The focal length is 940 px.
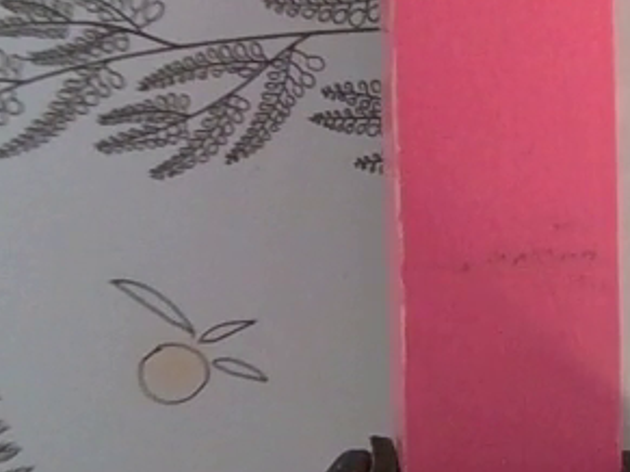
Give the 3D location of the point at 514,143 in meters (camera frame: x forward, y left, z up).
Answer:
(0.090, -0.020, 0.009)

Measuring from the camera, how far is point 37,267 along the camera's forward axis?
12.4 cm

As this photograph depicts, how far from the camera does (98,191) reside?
123 mm

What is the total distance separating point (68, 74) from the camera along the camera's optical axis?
121 millimetres

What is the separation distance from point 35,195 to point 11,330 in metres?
0.017

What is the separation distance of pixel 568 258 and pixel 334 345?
4.2 centimetres

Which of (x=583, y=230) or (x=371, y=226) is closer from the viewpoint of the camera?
(x=583, y=230)

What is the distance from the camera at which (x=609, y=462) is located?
9.0cm

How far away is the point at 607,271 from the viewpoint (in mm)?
90

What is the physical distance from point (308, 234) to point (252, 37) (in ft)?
0.085

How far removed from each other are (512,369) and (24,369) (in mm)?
65

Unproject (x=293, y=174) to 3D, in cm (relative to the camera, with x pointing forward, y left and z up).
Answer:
(12.1, 0.2, 0.8)

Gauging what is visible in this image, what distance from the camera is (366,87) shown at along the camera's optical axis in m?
0.119

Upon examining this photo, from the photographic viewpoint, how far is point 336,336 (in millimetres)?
124

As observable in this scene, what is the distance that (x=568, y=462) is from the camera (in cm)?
9.0

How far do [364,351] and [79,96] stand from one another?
4.8 cm

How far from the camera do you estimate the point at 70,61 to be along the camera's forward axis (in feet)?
0.396

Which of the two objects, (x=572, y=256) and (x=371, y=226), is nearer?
(x=572, y=256)

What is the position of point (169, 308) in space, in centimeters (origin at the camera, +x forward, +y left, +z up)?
(12.4, 1.7, -0.9)

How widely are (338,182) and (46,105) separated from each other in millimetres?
37

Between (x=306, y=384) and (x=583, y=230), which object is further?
(x=306, y=384)
